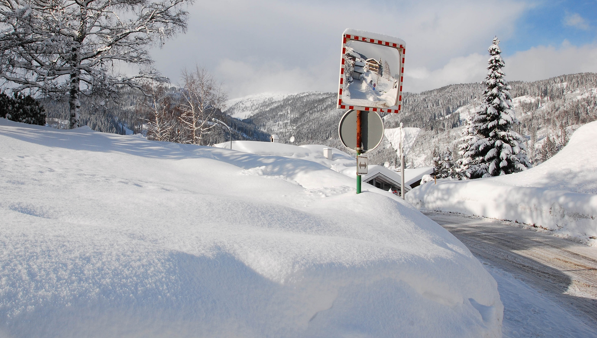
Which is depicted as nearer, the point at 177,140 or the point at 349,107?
the point at 349,107

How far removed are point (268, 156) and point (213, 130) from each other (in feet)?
95.1

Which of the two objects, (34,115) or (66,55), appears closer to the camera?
(66,55)

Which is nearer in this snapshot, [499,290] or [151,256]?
[151,256]

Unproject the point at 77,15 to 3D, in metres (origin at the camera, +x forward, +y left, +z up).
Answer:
(12.78, 9.03, 6.25)

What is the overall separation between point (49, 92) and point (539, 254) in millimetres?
17490

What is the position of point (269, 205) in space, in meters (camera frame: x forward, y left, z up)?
(4.28, 0.39, -0.50)

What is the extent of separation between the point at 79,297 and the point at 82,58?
587 inches

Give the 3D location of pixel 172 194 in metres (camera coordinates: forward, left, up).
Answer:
(4.29, 1.73, -0.34)

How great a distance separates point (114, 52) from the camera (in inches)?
531

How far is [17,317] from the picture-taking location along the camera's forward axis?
1.52 metres

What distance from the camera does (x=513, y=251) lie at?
7034mm

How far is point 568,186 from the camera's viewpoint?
13267 millimetres

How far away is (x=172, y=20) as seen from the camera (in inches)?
555

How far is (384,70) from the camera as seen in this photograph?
524cm

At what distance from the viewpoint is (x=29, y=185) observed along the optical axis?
3.97m

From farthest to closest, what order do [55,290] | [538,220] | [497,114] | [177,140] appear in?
1. [177,140]
2. [497,114]
3. [538,220]
4. [55,290]

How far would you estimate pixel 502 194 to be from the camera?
1176cm

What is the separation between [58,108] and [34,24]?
32284 mm

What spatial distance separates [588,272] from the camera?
560 centimetres

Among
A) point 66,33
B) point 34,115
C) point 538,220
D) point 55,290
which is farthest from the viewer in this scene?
point 34,115

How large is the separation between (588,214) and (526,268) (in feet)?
13.4

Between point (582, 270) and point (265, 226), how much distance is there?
605 centimetres
